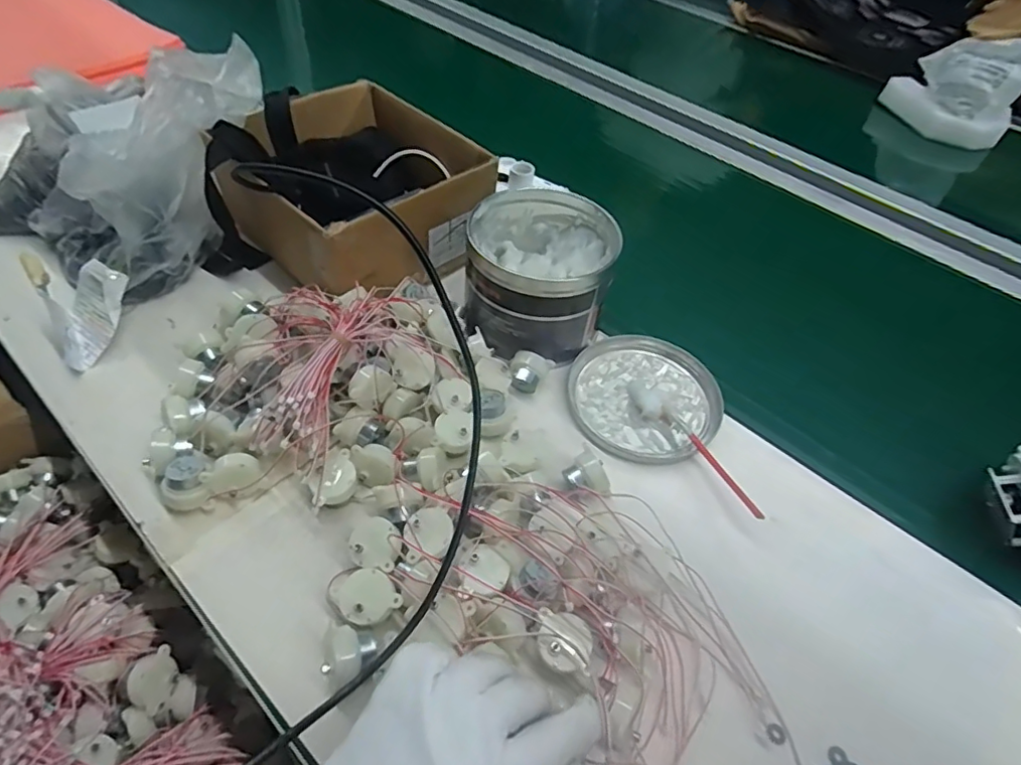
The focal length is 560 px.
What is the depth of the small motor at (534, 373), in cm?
48.3
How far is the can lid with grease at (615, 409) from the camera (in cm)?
49.4
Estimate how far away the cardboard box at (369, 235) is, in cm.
55.2
